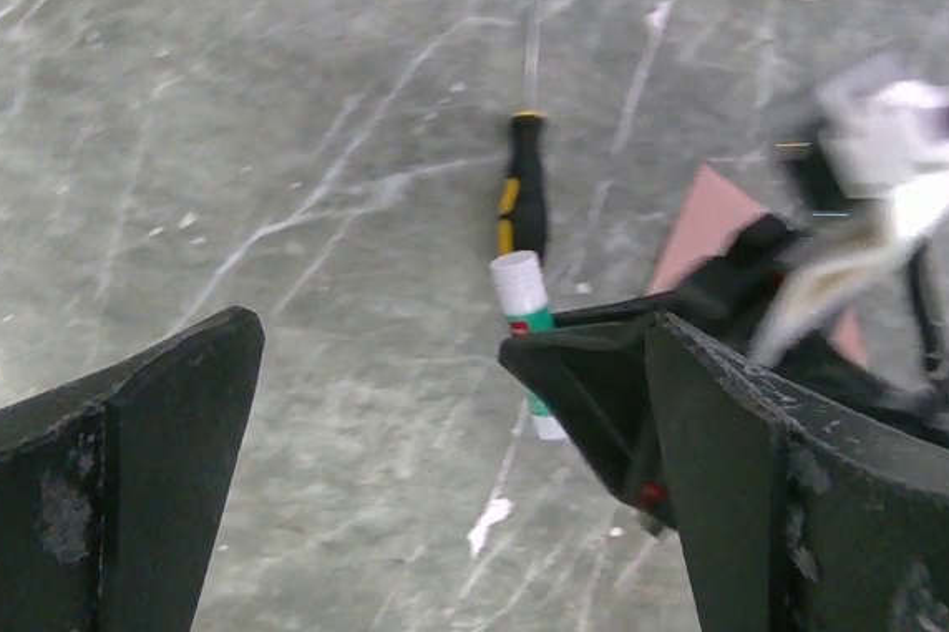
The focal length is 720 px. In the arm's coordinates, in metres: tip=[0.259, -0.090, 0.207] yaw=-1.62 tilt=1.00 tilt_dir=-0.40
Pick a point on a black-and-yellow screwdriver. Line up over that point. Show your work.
Black-and-yellow screwdriver: pixel (523, 184)
Going straight down, the gripper lands at: (263, 284)
Offset right in the image ≈ 0.122 m
Offset up in the image ≈ 0.050 m
Image right, in the arm's axes = (cos(yaw), sin(yaw)) = (cos(-1.62), sin(-1.62)) = (-0.049, -0.999)
Image up, in the arm's axes = (-sin(yaw), cos(yaw)) = (0.999, -0.049)
Move = offset right × image right + offset up × image up = 0.122 × (-0.049, -0.999) + 0.050 × (0.999, -0.049) = (0.044, -0.124) m
Target = tip + move = (0.259, -0.090) + (0.044, -0.124) = (0.303, -0.214) m
Length of the move = √(0.044² + (-0.124)²) = 0.132 m
Lined up to begin with (within 0.02 m)? 0.132 ≥ 0.02, so no
